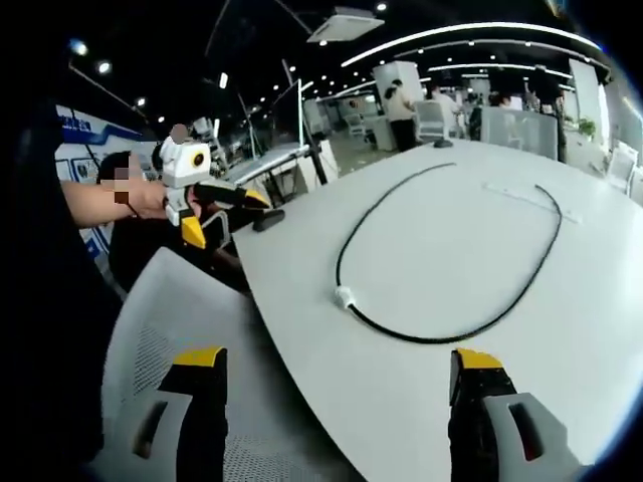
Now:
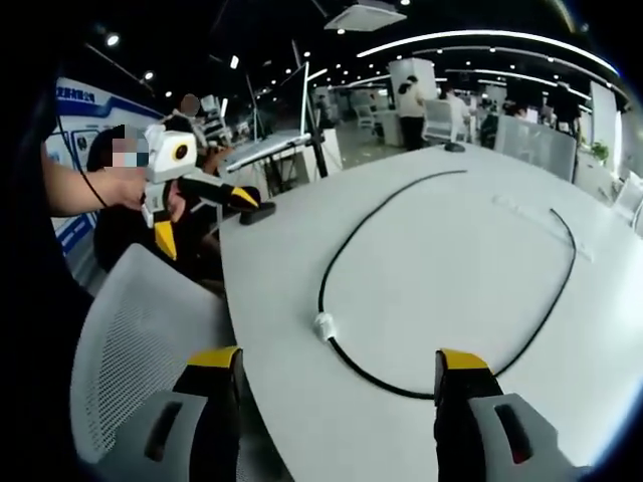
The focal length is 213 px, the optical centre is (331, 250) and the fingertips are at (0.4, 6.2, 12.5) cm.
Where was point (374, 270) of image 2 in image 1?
[381, 250]
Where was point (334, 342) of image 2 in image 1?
[353, 308]
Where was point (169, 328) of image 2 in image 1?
[199, 322]
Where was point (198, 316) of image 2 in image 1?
[224, 312]
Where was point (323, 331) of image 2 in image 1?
[343, 300]
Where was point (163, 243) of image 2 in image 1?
[191, 235]
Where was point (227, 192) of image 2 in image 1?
[241, 194]
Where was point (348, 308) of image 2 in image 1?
[362, 281]
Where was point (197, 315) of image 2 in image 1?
[223, 311]
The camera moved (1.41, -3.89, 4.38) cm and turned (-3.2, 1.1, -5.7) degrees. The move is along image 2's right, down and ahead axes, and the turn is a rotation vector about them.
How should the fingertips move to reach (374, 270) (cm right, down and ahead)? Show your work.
Match in image 1: (381, 250)
Lens distortion: small
Corrected for the turn = (381, 250) rotated by (3.2, -1.1, 5.7) degrees = (377, 243)
Disparity in y = 243 - 270 = -27 px
Pixels from centre = 243 - 250 = -7 px
Depth = (focal length × move down - pixels from centre × move ahead) / disparity = (213 × (-3.89) - (-7) × 4.38) / (-27) = (-828.57 - (-30.66)) / (-27) = -797.91 / (-27) = 29.6 cm
Right of the camera ≈ 6.1 cm
Down from the camera ≈ 2.9 cm
Offset = (right, down, depth) - fingertips = (6.1, 2.9, 29.6) - (0.4, 6.2, 12.5) = (5.7, -3.3, 17.1) cm
Between the fingers? no
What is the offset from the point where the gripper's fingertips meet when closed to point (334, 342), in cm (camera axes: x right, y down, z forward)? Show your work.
Match in image 1: (353, 308)
Lens distortion: too large to triangulate
Depth by eye ≈ 21.7 cm
Right of the camera ≈ 0.3 cm
Down from the camera ≈ 10.1 cm
Offset = (right, down, depth) - fingertips = (0.3, 10.1, 21.7) - (0.4, 6.2, 12.5) = (-0.1, 3.9, 9.2) cm
Between the fingers? no
